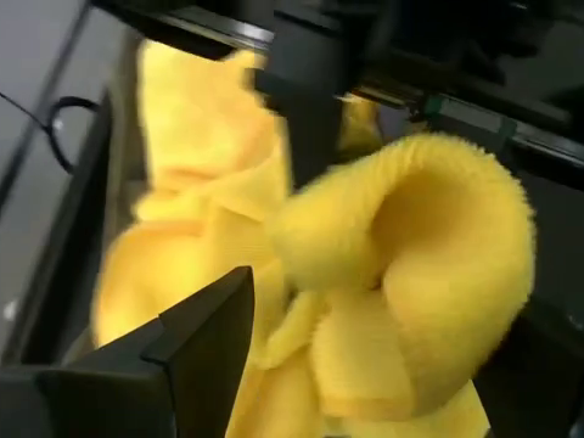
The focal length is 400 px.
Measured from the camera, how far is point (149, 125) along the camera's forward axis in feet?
0.833

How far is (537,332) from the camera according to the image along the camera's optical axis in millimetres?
67

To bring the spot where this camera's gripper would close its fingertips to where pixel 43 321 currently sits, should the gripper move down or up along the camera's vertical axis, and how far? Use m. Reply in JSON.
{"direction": "down", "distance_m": 0.059}

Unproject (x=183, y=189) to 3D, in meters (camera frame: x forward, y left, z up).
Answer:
(0.232, 0.062, 0.017)

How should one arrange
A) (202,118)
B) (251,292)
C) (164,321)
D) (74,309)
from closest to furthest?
(164,321)
(251,292)
(202,118)
(74,309)

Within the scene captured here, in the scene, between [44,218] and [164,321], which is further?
[44,218]

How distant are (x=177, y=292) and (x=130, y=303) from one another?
0.84 inches

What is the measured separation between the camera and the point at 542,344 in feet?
0.215

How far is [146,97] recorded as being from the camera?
0.259 m

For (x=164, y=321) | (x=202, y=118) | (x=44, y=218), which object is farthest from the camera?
(x=44, y=218)

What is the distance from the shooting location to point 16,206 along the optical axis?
1.454m

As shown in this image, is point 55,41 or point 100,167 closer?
point 100,167

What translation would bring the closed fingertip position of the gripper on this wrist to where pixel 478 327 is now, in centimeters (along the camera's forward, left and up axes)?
(-3.6, -1.9, -0.1)

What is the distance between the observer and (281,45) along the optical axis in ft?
0.356

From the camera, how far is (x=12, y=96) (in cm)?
167.3

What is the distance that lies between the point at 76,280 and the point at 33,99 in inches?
65.38

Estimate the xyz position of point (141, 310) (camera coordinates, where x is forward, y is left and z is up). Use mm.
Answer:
(187, 70, -43)

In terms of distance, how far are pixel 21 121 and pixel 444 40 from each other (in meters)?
1.896

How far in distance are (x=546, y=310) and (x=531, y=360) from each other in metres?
0.012

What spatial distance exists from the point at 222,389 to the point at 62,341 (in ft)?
0.944

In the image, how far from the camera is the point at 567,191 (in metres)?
0.271

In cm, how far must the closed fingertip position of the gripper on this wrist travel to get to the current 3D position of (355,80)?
6.1

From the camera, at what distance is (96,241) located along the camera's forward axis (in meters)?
0.340

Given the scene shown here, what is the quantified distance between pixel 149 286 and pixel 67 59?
1.875 metres

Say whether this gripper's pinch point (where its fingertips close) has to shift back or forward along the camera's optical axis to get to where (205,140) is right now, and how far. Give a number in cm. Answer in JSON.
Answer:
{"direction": "forward", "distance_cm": 13.4}

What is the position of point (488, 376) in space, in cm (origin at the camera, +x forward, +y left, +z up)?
(8.2, -4.3, -3.4)
